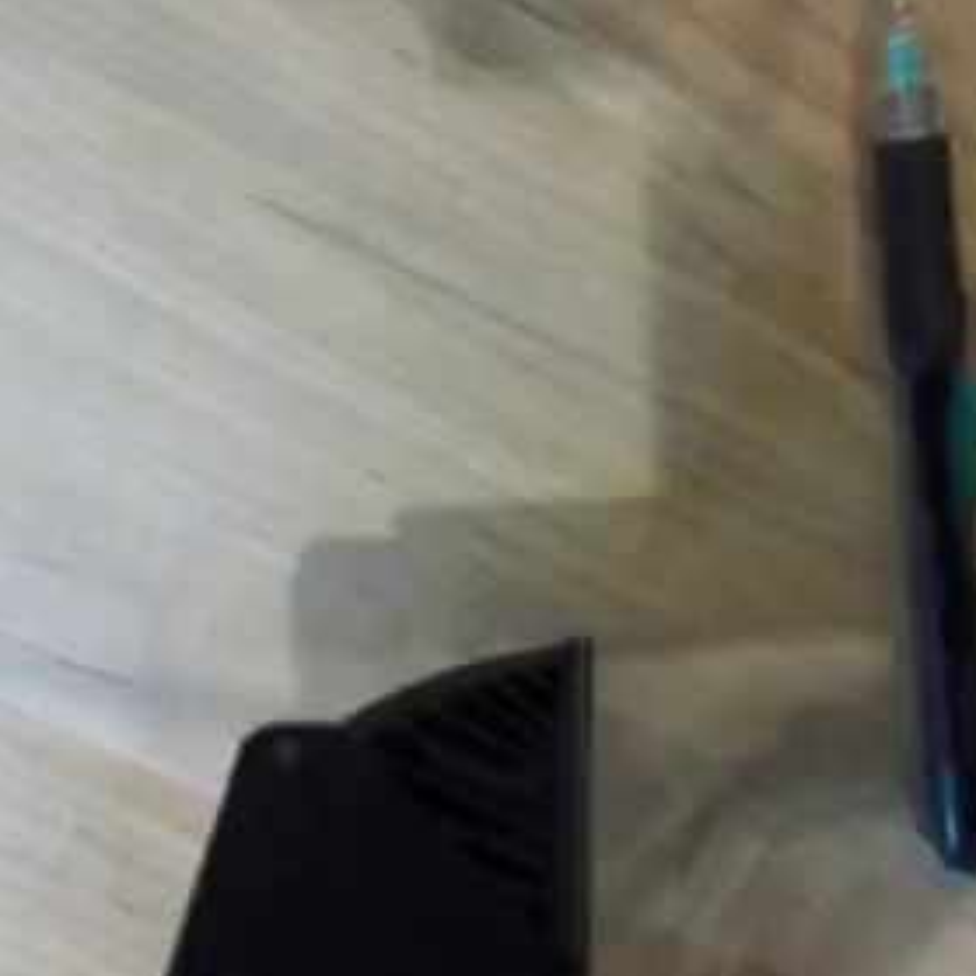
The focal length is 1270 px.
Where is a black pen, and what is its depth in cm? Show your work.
Position in the image: (953, 606)
Opposite edges: (908, 4), (973, 873)
Span in pixels = sqrt((973 - 908)**2 + (873 - 4)**2) = 871 px
Real span ~ 14.4 cm
Distance from the camera = focal length * real span / span in pixels = 1270 * 14.4 / 871 = 21.0 cm
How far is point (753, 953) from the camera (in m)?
0.24
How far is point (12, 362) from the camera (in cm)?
18.7
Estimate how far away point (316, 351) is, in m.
0.19
